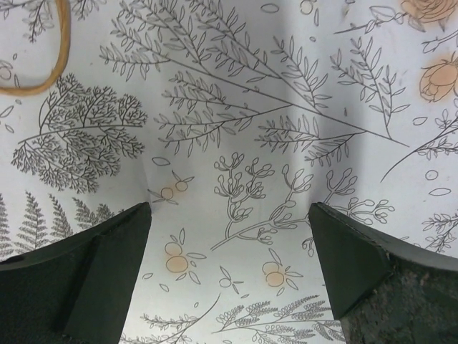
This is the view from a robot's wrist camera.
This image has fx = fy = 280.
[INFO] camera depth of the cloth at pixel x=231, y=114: 14.0 centimetres
